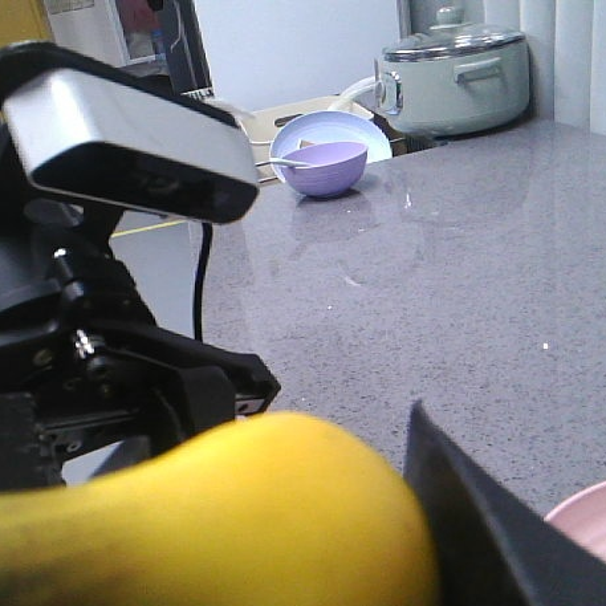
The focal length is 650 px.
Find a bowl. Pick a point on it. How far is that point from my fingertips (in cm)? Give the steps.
Where the fingertips would meet: at (287, 482), depth ≈ 11.7 cm
Bowl: at (310, 182), depth ≈ 90.6 cm
Forward = object depth - fingertip depth = 90.6 - 11.7 = 78.9 cm
Right of the fingertips ≈ 5.3 cm
Down from the fingertips ≈ -19.9 cm
Distance = √(forward² + right² + down²) = √(78.9² + 5.3² + (-19.9)²) = 81.5 cm
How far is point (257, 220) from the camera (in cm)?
88.5
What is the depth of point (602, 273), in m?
0.581
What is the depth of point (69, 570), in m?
0.062
